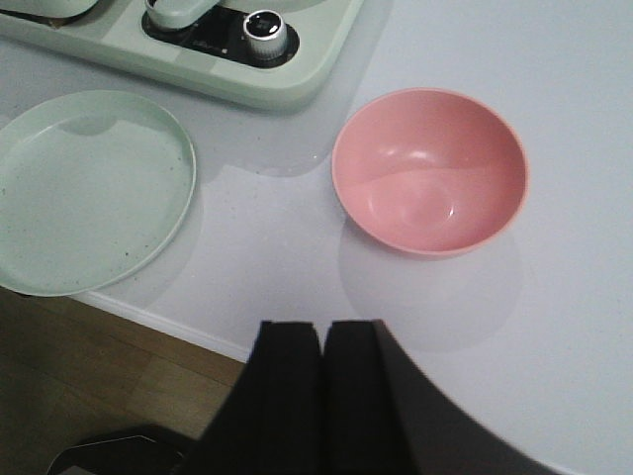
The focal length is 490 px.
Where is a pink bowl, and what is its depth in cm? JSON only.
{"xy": [430, 168], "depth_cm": 39.0}
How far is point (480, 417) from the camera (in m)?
0.327
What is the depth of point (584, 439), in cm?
31.8
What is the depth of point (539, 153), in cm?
40.8
